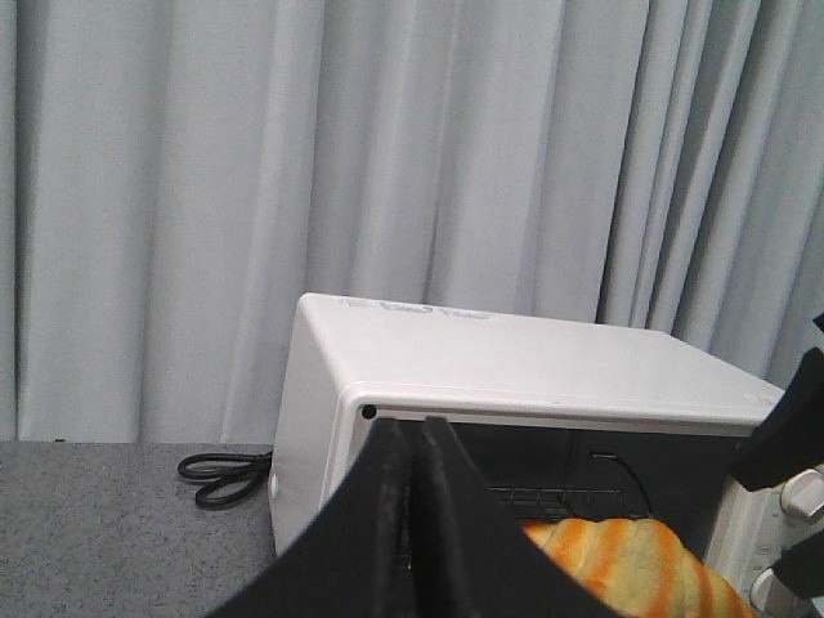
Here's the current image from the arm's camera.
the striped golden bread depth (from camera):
15 inches.
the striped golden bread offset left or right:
Right: 5 inches.
